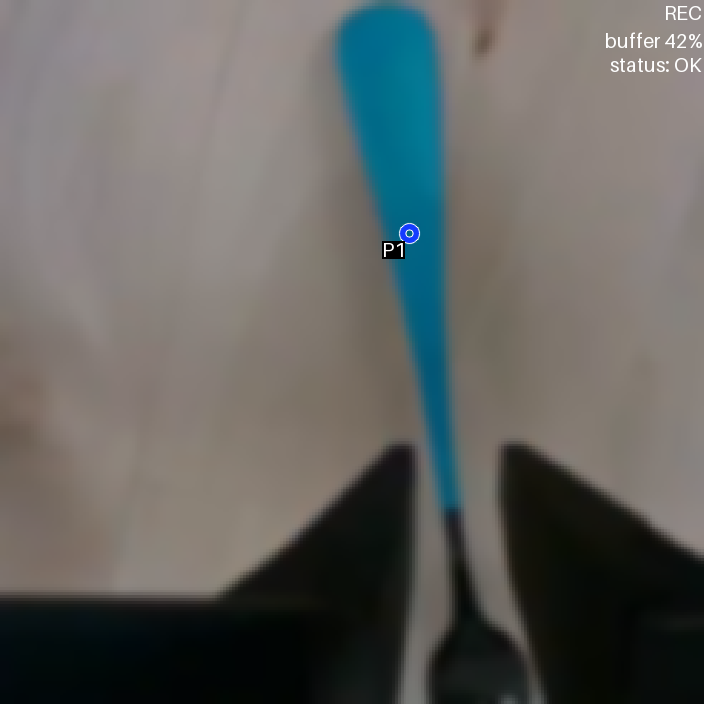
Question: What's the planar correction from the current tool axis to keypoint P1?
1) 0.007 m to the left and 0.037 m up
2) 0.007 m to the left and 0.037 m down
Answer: 1) 0.007 m to the left and 0.037 m up

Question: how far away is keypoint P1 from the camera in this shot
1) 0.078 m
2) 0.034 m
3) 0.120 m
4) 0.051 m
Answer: 3) 0.120 m

